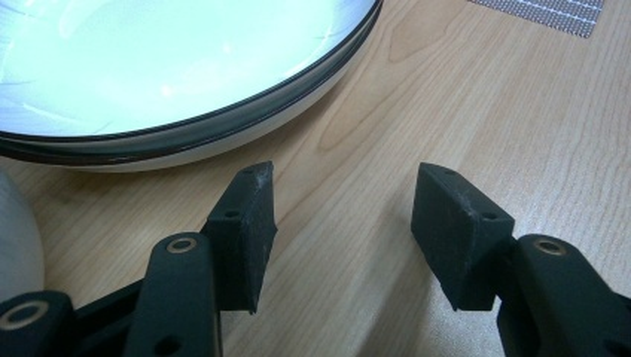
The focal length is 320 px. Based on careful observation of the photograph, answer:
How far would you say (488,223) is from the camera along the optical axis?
2.65 inches

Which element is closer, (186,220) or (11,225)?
(11,225)

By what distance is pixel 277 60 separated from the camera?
13.4 centimetres

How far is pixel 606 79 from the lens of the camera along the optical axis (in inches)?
5.42

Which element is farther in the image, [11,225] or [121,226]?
[121,226]

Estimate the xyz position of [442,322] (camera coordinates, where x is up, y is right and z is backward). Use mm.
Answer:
(-42, 37, -93)

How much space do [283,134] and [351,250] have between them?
5.4cm

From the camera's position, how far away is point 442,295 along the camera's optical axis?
0.097m

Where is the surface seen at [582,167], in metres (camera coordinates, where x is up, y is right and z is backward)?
(0.004, 0.097, -0.117)

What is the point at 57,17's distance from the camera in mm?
151

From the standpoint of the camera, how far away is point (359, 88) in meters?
0.141

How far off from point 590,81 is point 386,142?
0.095m

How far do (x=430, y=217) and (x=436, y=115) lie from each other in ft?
0.202

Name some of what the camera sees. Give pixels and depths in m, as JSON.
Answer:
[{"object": "large plate", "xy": [185, 67], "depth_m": 0.136}]

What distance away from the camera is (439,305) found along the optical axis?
3.77 inches

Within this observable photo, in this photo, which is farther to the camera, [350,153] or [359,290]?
[350,153]

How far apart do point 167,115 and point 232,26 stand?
0.188 ft

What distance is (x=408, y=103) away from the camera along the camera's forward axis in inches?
5.34
